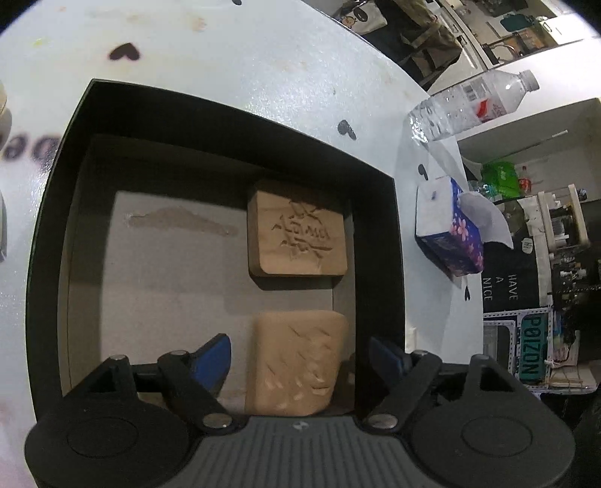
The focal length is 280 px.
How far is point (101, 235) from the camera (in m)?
0.130
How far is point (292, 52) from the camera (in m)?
0.241
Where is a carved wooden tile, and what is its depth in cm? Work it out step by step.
Location: (295, 224)
Edges: (296, 186), (297, 275)
Span in pixels = sqrt((297 - 296)^2 + (275 - 186)^2) = 89 px
True span ≈ 6.2 cm
Distance = focal length * true span / span in pixels = 280 * 6.2 / 89 = 19.5 cm
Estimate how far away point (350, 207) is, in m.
0.214
